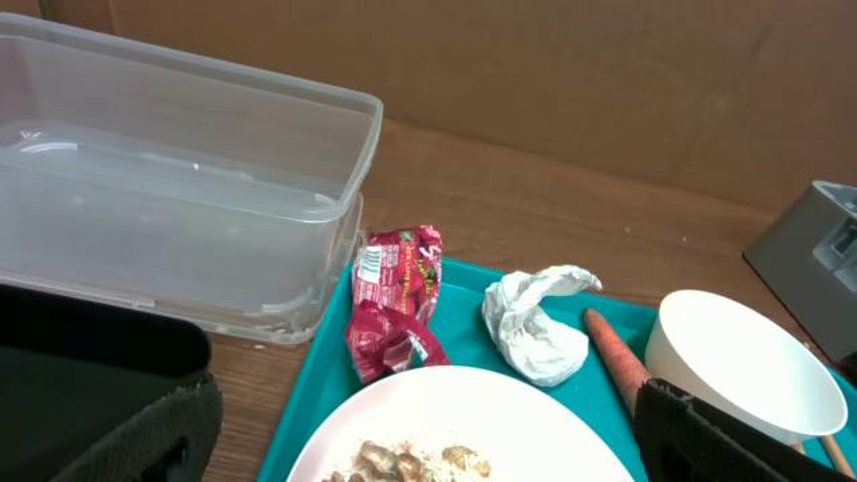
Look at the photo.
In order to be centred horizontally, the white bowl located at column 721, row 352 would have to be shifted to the left.
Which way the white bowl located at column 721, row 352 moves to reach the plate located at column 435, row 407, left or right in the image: left.
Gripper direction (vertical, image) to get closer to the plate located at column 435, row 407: down.
